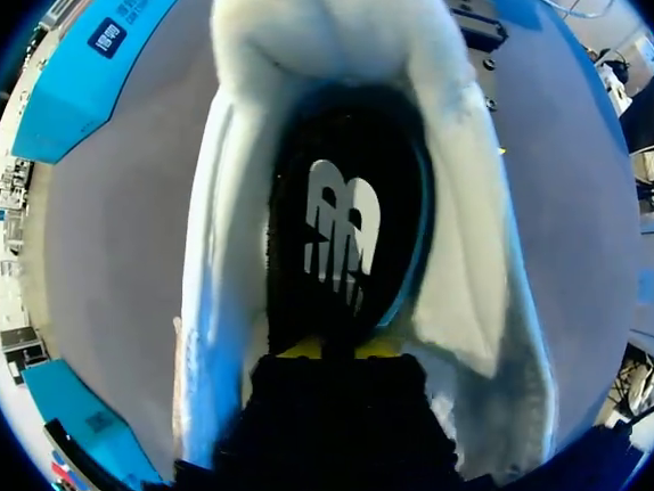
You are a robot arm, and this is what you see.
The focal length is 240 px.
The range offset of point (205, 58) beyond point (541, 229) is 3.9 cm.
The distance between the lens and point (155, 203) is 15.5 cm.
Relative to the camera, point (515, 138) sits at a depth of 11.6 cm.
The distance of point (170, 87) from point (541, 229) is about 33.3 cm.
